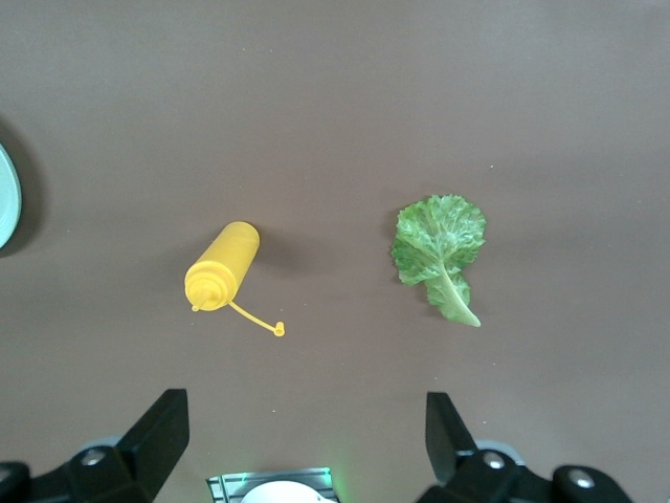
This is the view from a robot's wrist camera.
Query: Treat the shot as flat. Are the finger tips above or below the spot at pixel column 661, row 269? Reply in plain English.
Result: The finger tips appear below the spot at pixel column 661, row 269 in the shot.
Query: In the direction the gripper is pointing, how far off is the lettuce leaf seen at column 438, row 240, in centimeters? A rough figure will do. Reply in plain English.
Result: The approach-axis offset between the TCP and the lettuce leaf seen at column 438, row 240 is 33 cm.
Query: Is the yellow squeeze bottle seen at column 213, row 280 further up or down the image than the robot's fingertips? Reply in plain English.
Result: The yellow squeeze bottle seen at column 213, row 280 is further up in the image.
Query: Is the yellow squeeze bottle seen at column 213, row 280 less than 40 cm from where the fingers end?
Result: Yes
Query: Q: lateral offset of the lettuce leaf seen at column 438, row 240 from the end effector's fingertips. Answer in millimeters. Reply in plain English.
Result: Laterally, the lettuce leaf seen at column 438, row 240 lies away from the gripper tips by 134 mm to the right.
